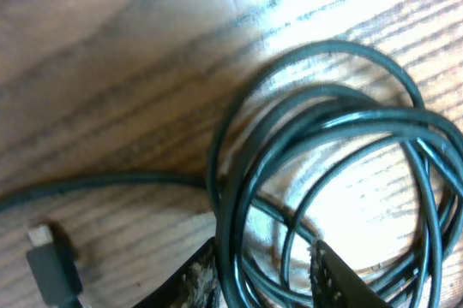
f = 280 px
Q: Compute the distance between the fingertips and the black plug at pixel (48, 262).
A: 3.0 in
